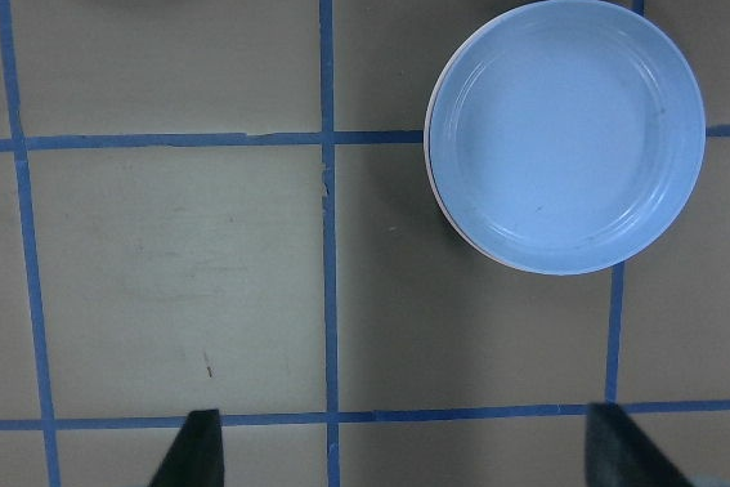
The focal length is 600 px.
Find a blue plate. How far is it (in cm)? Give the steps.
Location: (565, 120)
Opposite edges: (425, 136), (704, 136)
Span in the image = 704 - 425 = 279 px
Physical span ≈ 20.9 cm
Distance = focal length × physical span / span in the image = 600 × 20.9 / 279 = 44.9 cm
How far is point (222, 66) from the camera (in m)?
0.463
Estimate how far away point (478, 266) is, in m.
0.498
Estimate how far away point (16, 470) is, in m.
0.517
